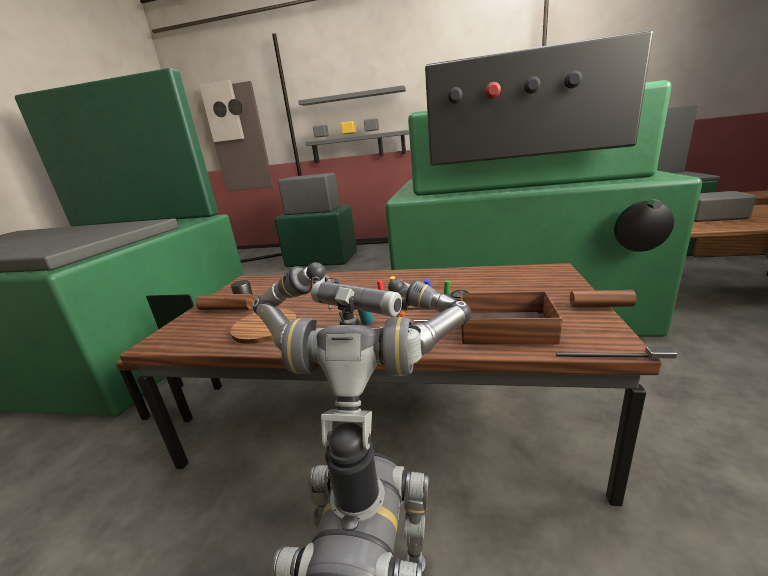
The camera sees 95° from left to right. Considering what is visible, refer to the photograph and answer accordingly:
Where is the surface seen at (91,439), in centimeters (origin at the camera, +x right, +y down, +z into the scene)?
(-210.0, 108.8, 255.2)

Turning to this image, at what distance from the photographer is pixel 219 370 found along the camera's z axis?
1843 millimetres

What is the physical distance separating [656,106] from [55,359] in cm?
465.6

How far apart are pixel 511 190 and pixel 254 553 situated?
2830mm

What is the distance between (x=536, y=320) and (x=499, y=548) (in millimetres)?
1049

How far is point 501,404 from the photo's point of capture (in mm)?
2453

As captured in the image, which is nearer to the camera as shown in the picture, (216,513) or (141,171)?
(216,513)

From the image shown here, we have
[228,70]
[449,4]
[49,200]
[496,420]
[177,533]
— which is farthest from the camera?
[228,70]

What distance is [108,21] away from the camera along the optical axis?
5568 mm

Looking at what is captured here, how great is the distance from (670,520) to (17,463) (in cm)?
388.3

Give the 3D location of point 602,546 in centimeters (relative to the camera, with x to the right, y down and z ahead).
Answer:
(96.6, 114.3, 157.1)

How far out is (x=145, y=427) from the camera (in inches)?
102.81

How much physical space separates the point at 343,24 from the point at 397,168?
240.0cm

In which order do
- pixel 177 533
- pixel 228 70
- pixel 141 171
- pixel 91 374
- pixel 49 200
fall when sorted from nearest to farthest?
pixel 177 533 → pixel 91 374 → pixel 141 171 → pixel 49 200 → pixel 228 70

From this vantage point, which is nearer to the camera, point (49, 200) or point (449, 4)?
point (49, 200)

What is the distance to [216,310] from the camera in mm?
2322

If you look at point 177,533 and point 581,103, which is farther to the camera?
point 581,103

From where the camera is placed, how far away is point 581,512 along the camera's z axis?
1.718 meters

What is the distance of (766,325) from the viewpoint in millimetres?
2996

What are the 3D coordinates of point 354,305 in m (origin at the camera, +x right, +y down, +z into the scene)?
(-0.100, 0.060, 1.209)

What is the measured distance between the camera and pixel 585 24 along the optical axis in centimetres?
525.2

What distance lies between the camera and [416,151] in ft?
9.434

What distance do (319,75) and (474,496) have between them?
658.9 centimetres
